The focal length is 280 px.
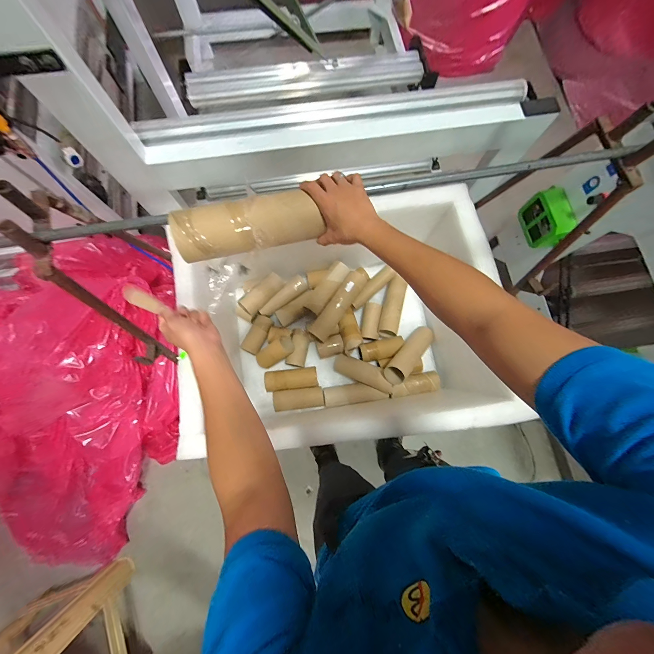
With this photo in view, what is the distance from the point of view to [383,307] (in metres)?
1.184

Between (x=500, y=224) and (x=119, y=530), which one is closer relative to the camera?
(x=119, y=530)

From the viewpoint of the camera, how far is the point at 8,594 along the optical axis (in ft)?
3.887

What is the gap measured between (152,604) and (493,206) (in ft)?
7.246

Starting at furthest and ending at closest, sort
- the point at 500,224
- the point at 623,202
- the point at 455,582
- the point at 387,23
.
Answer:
the point at 387,23 → the point at 500,224 → the point at 623,202 → the point at 455,582

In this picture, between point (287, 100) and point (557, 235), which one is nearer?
point (557, 235)

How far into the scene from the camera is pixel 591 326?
128.1 centimetres

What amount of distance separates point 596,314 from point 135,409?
6.498 ft

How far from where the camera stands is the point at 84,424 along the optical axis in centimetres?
98.9

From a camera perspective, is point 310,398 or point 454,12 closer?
point 310,398

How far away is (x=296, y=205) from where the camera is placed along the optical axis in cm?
44.0

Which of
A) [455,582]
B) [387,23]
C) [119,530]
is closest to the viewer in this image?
[455,582]

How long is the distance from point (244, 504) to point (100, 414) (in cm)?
103.3

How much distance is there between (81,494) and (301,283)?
119.4 cm

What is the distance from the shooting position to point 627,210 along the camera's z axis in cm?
76.1

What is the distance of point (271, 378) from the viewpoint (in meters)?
1.128

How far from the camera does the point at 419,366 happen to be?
1.149 m

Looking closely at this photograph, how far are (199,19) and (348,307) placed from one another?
178.4 centimetres

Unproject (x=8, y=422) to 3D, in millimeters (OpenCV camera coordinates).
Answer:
(-1174, 350, 1023)

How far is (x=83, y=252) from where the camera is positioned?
106.1 centimetres

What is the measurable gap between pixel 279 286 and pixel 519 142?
0.930m

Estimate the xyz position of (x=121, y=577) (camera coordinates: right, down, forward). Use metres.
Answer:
(-0.775, 0.947, 1.048)

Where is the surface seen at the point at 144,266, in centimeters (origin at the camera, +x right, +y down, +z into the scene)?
(-74.9, -24.8, 113.8)
